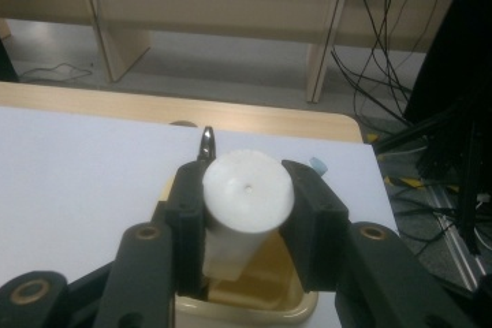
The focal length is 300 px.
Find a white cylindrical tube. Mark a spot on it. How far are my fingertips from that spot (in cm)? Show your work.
Where the fingertips would meet: at (239, 181), depth ~ 11.2 cm
White cylindrical tube: at (249, 193), depth ~ 8.7 cm
Forward = object depth - fingertip depth = 8.7 - 11.2 = -2.5 cm
Right of the fingertips ~ 0.1 cm
Down from the fingertips ~ 0.2 cm
Total distance = sqrt(forward**2 + right**2 + down**2) = sqrt((-2.5)**2 + 0.1**2 + 0.2**2) = 2.5 cm
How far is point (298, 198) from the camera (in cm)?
8.4
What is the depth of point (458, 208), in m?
1.057
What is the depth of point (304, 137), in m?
0.416
